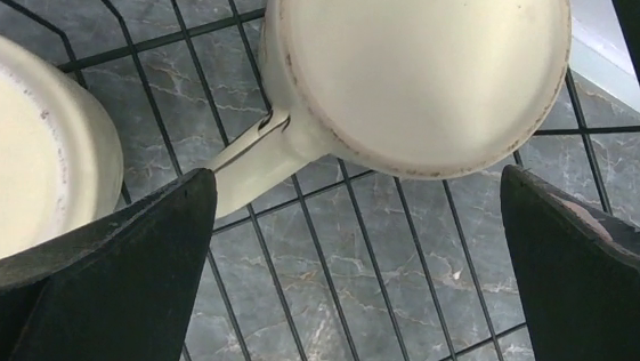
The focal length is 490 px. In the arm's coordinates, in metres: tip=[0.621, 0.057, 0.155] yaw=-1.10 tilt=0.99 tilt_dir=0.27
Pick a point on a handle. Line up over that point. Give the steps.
Handle: pixel (272, 150)
Spot straight below the gripper: (291, 168)
Error right in the picture ~ -0.023 m
Error up in the picture ~ 0.010 m
Picture right, in the arm's axes = (cos(yaw), sin(yaw)) = (cos(-1.10), sin(-1.10)) = (0.454, -0.891)
Picture up, in the arm's axes = (-sin(yaw), cos(yaw)) = (0.891, 0.454)
Move = error right * picture right + error up * picture up = -0.023 * (0.454, -0.891) + 0.010 * (0.891, 0.454) = (-0.002, 0.025) m
New position = tip + move = (0.621, 0.057) + (-0.002, 0.025) = (0.619, 0.082) m
Distance to move = sqrt((-0.002)**2 + 0.025**2) = 0.025 m
Lined up to begin with (within 0.02 m)? 0.025 >= 0.02, so no
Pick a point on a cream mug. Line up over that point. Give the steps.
Cream mug: pixel (416, 30)
Spot straight below the gripper: (291, 168)
Error right in the picture ~ 0.019 m
Error up in the picture ~ 0.046 m
Picture right, in the arm's axes = (cos(yaw), sin(yaw)) = (cos(-1.10), sin(-1.10)) = (0.454, -0.891)
Picture up, in the arm's axes = (-sin(yaw), cos(yaw)) = (0.891, 0.454)
Move = error right * picture right + error up * picture up = 0.019 * (0.454, -0.891) + 0.046 * (0.891, 0.454) = (0.050, 0.004) m
New position = tip + move = (0.621, 0.057) + (0.050, 0.004) = (0.671, 0.061) m
Distance to move = sqrt(0.050**2 + 0.004**2) = 0.050 m
Lined up to begin with (within 0.02 m)? 0.050 >= 0.02, so no
